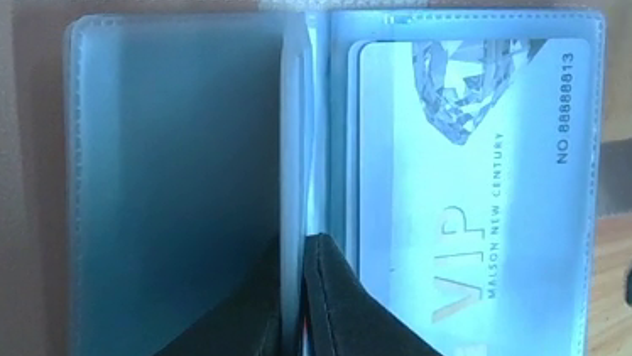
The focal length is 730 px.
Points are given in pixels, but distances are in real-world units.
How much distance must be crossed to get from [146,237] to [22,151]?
25 mm

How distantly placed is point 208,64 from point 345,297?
0.156 feet

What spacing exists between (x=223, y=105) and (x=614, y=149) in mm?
159

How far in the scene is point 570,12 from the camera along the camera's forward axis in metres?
0.158

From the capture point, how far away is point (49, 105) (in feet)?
0.387

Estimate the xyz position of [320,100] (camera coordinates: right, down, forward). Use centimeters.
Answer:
(0.1, -1.6, 14.6)

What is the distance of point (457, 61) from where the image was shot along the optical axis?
6.00 inches

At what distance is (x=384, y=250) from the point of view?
0.158 metres

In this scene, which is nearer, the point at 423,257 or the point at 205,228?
the point at 205,228

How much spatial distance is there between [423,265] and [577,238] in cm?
3.9

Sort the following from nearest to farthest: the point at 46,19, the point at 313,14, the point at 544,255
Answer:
1. the point at 46,19
2. the point at 313,14
3. the point at 544,255

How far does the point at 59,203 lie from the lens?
12.3 centimetres

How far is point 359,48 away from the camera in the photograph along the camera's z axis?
146 mm

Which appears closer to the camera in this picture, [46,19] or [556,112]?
[46,19]

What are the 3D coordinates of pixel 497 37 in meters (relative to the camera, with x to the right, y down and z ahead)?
(0.038, -0.030, 0.154)

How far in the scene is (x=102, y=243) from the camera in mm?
124

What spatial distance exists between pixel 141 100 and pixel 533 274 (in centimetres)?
9.9

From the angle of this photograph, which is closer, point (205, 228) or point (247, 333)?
point (247, 333)

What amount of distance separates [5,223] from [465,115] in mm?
93

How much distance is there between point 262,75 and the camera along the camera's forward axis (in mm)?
131

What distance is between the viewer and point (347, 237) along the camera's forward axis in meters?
0.154

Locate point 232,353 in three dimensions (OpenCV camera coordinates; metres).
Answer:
(-0.010, 0.021, 0.087)

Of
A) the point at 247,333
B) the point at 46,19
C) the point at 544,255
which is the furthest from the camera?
the point at 544,255
